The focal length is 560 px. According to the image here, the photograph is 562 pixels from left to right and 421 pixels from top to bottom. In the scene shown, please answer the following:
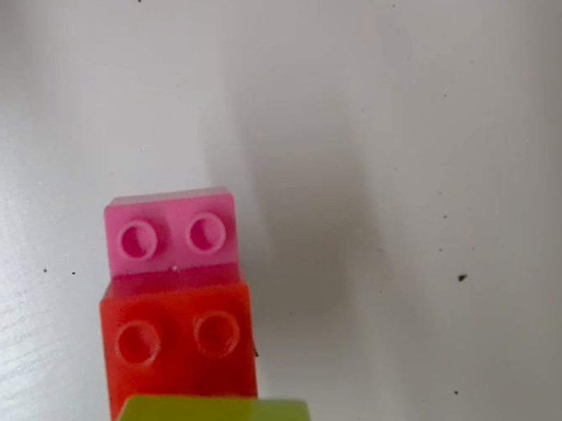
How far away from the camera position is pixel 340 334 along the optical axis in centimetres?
24.8

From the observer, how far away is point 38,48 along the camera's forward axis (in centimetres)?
20.7

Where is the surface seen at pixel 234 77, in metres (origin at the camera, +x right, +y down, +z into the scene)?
(-0.020, -0.051, 0.225)

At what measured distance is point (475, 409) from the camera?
0.872ft

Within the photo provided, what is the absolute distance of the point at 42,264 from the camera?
21.8cm

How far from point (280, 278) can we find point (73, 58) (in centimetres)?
11.9

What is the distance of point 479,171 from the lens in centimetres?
25.3

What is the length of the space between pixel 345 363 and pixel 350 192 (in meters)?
0.069

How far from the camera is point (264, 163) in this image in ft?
0.762

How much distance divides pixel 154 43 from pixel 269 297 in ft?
0.357

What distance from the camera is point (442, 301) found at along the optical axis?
0.256 metres

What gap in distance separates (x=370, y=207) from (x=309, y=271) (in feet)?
0.118

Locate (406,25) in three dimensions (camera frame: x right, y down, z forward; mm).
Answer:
(50, -72, 238)

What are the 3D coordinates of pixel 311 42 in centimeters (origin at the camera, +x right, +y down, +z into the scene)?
(1.1, -6.5, 23.1)

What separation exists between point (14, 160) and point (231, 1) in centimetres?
10.6

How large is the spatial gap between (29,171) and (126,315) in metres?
0.132

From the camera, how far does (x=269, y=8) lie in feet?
0.739

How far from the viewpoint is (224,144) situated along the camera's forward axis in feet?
0.747
